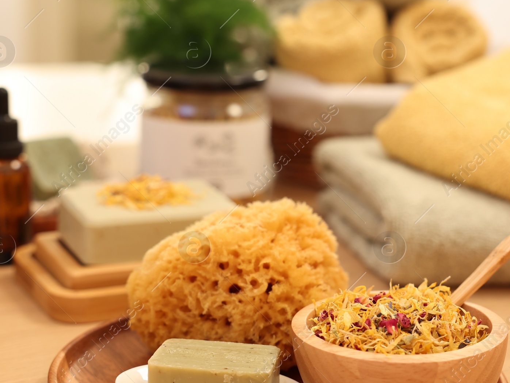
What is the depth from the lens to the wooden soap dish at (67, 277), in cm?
65.6
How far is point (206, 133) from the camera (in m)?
0.872
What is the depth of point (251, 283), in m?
0.527
